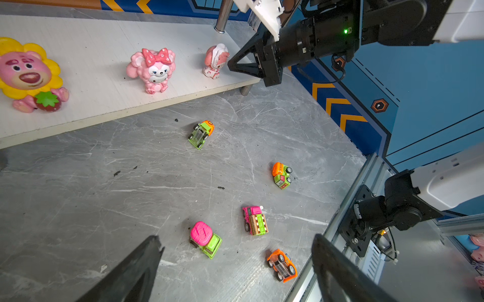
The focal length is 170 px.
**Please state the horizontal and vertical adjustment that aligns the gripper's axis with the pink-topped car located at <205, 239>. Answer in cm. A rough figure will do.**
4 cm left / 13 cm down

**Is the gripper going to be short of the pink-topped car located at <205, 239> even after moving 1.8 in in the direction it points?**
yes

